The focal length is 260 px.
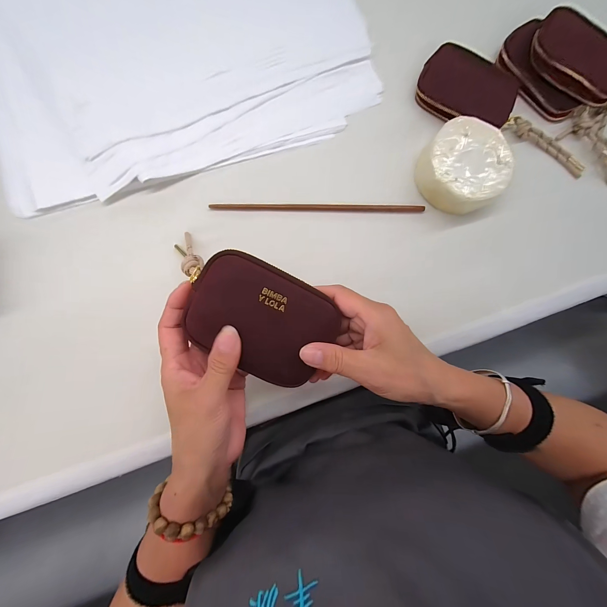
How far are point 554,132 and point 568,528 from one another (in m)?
0.418

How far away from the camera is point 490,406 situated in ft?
0.702

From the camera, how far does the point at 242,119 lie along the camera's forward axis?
0.293 metres

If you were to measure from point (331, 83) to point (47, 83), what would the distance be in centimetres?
30.4

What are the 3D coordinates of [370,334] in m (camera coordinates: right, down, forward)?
(0.051, 0.023, 0.200)

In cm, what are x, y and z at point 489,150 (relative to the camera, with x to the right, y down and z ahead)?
(20.3, -16.6, 28.5)

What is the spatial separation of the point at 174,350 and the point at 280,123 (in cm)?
27.2

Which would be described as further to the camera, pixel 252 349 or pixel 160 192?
pixel 160 192

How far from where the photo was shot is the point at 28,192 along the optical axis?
0.273m

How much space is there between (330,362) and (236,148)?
0.840 ft

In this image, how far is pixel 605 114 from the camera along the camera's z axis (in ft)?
1.072

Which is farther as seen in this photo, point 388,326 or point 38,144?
point 38,144

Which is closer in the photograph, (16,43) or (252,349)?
(252,349)

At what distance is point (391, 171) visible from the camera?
0.317 meters

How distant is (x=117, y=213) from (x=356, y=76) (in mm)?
317

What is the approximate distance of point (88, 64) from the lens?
0.277m

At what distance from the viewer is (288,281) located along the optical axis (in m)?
0.202

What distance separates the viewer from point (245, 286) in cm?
19.5

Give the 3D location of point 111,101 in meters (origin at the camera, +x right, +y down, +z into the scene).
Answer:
(-0.203, -0.214, 0.277)

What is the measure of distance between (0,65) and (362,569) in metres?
0.549

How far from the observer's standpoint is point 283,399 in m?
0.284
